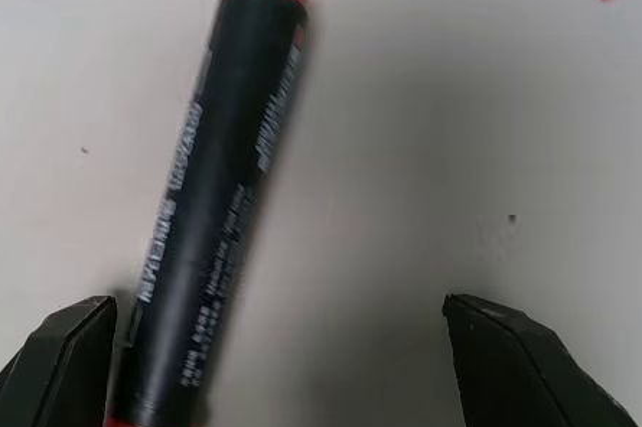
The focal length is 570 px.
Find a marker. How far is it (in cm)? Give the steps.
Position in the image: (243, 88)
Opposite edges: (146, 261), (231, 284)
Size in the image = √((231 − 146)² + (284 − 261)²) = 88 px
Real size ≈ 1.8 cm
Distance = focal length × real size ÷ size in the image = 570 × 1.8 ÷ 88 = 11.7 cm
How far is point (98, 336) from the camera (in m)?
0.108
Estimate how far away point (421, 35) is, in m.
0.131
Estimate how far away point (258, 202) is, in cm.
13.1
